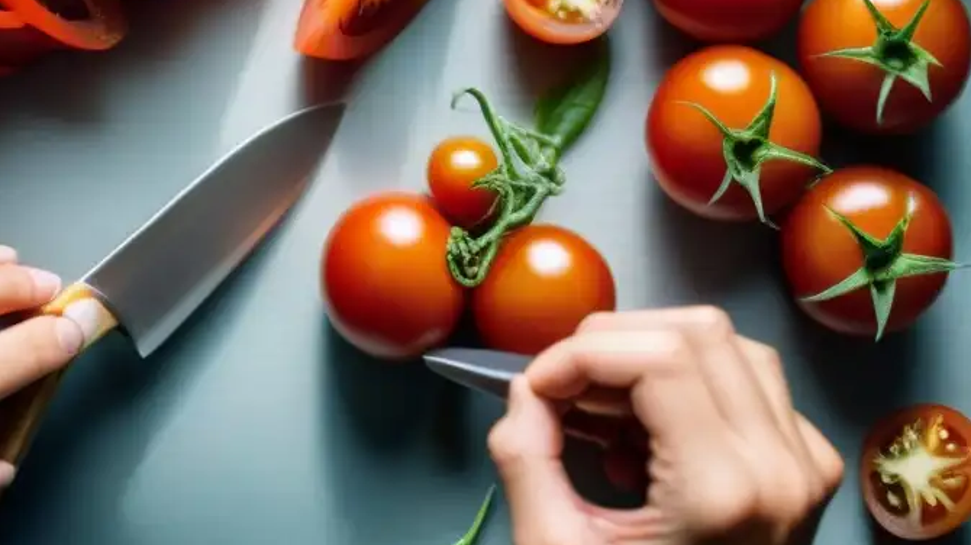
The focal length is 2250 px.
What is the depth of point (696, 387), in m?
0.637
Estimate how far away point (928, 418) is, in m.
0.719
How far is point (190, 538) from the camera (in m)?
0.729
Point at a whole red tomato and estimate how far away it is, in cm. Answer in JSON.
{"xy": [732, 135], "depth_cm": 68.0}
